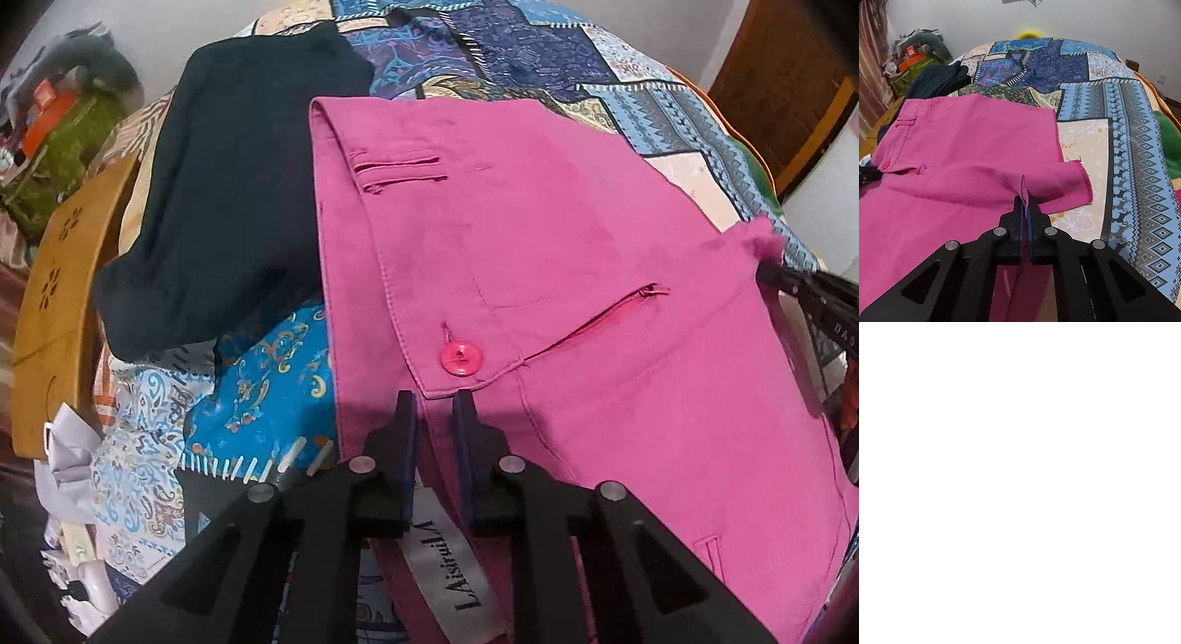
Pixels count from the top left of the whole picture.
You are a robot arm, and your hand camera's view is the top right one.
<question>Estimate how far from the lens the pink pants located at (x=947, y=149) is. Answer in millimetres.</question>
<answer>201 millimetres</answer>
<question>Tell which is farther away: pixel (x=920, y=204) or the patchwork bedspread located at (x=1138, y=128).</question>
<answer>the patchwork bedspread located at (x=1138, y=128)</answer>
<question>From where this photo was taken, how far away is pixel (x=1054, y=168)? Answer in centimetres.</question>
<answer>12.9 centimetres</answer>
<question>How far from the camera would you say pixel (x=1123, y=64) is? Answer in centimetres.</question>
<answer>29.6 centimetres</answer>
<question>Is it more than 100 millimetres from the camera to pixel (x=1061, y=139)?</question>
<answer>yes</answer>
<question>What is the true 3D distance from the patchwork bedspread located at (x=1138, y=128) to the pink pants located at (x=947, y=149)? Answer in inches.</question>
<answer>11.2 inches</answer>
